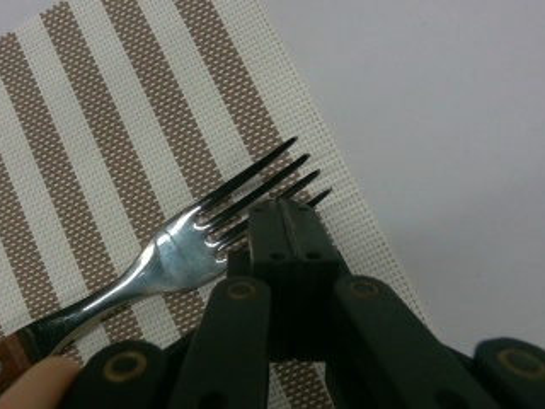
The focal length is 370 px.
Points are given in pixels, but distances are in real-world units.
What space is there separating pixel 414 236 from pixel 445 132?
36 mm

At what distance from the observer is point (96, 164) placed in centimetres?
12.6

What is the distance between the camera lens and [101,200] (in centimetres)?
12.4

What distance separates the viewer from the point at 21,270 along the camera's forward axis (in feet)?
0.40

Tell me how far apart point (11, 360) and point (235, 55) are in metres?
0.12

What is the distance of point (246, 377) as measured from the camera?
1.94 inches

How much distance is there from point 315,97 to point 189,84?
0.145 ft

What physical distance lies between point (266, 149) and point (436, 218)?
0.195ft

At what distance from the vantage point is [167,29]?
131mm

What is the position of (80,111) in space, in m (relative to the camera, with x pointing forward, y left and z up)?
(0.128, 0.069, 0.034)

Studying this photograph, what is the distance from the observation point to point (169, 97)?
0.419ft

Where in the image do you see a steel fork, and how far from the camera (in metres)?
(177, 256), 0.114 metres

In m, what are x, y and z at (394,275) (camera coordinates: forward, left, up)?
(0.120, -0.038, -0.023)

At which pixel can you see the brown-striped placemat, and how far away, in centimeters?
[57,128], 12.8 centimeters

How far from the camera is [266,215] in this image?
0.09 metres

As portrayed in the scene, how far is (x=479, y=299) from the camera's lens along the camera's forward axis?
11.9 cm
